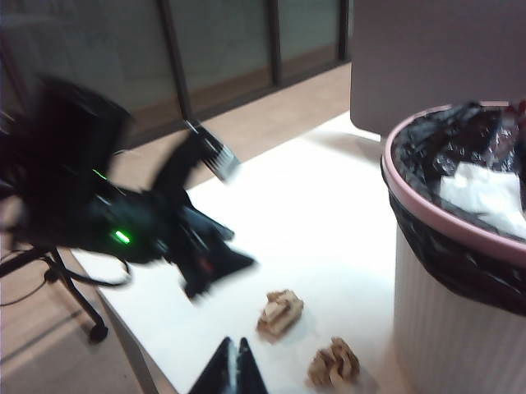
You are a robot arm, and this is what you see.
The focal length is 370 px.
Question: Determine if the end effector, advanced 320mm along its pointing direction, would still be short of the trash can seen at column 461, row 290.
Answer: Nope

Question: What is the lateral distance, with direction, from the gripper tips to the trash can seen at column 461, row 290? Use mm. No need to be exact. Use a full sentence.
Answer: To line the gripper up with the trash can seen at column 461, row 290, it needs to move 145mm right.

